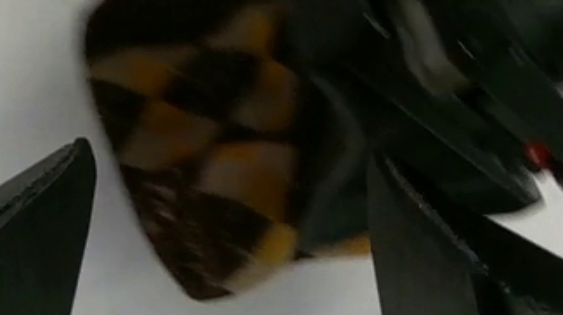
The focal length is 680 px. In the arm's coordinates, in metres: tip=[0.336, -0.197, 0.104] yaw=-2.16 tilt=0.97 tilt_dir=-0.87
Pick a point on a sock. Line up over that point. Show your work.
Sock: at (198, 165)
Where the gripper would land: (145, 141)
Error right in the image ≈ 0.014 m
Error up in the image ≈ -0.007 m
Image right, in the arm's axes = (cos(yaw), sin(yaw)) = (cos(-2.16), sin(-2.16)) = (-0.556, -0.831)
Image up, in the arm's axes = (-sin(yaw), cos(yaw)) = (0.831, -0.556)
Move = error right · image right + error up · image up = 0.014 · (-0.556, -0.831) + (-0.007) · (0.831, -0.556) = (-0.014, -0.008) m
Goal = tip + move = (0.336, -0.197) + (-0.014, -0.008) = (0.322, -0.205) m
Distance to move = √((-0.014)² + (-0.008)²) = 0.016 m
Lined up before moving (within 0.02 m)? 0.016 < 0.02, so yes
